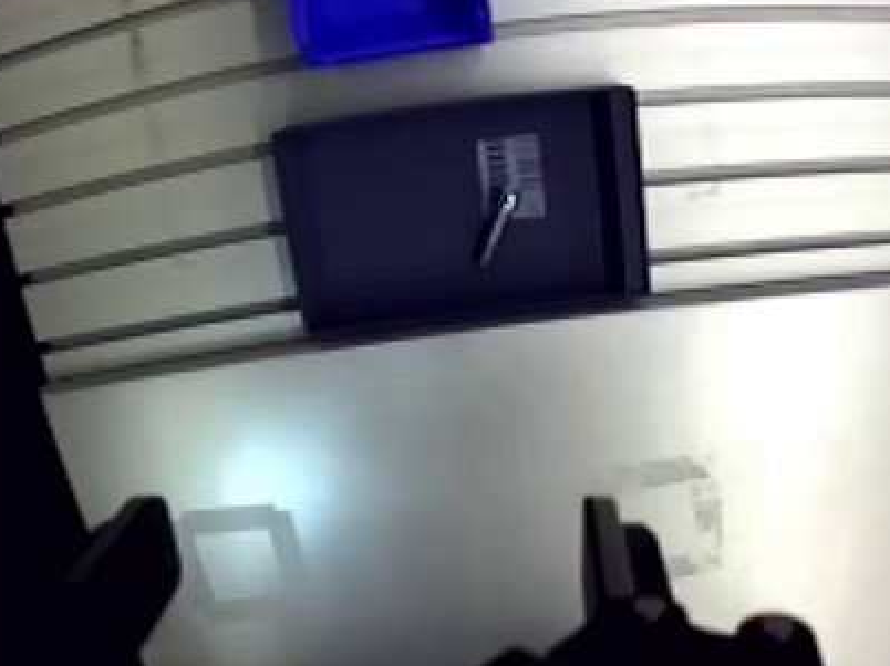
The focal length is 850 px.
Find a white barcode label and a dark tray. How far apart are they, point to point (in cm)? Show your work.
White barcode label: pixel (510, 160), depth ≈ 48.7 cm
Dark tray: pixel (390, 175), depth ≈ 48.7 cm
Offset in the image plane ≈ 7.2 cm
Depth offset = 48.7 − 48.7 = 0.0 cm
Total distance = √(offset in the image plane² + depth offset²) = √(7.2² + 0.0²) = 7.2 cm
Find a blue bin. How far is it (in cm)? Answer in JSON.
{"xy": [359, 18], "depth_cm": 45.0}
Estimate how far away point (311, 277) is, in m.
0.500
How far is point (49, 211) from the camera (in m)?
0.485
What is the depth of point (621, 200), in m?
0.478
